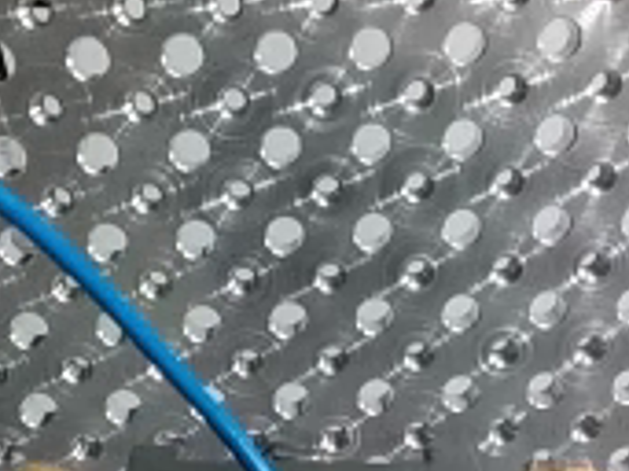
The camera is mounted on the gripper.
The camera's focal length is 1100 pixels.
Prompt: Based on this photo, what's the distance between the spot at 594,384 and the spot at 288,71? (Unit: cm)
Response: Estimated: 10.4 centimeters.

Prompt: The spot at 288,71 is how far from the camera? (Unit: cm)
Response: 24.4 centimeters or so.

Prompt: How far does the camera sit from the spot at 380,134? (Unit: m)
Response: The spot at 380,134 sits about 0.248 meters away.

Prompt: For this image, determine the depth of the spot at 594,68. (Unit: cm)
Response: The camera is 25.0 centimeters from the spot at 594,68.

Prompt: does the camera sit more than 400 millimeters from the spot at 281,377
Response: Nope.

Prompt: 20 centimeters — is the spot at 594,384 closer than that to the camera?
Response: Nope.

